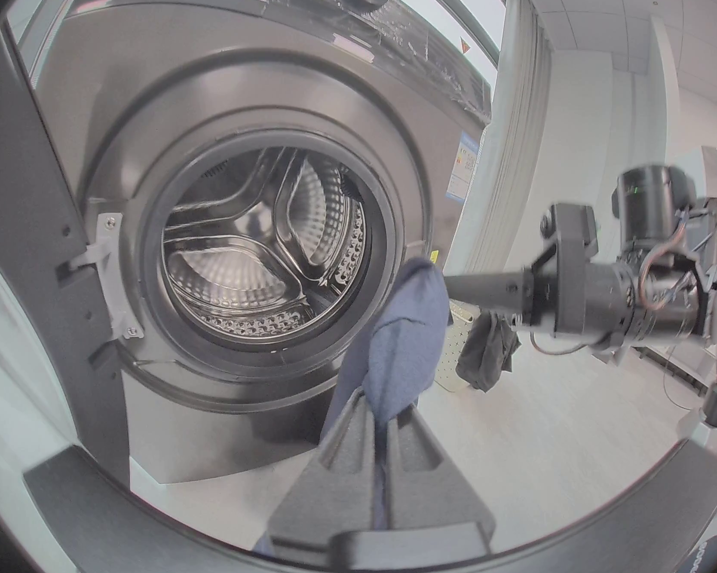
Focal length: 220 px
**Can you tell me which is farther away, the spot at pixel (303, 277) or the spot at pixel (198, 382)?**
the spot at pixel (303, 277)

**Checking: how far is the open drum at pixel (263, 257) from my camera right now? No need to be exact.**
51 centimeters

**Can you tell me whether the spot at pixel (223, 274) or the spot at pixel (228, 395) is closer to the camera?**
the spot at pixel (228, 395)

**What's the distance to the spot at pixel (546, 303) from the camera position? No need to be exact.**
9 centimeters

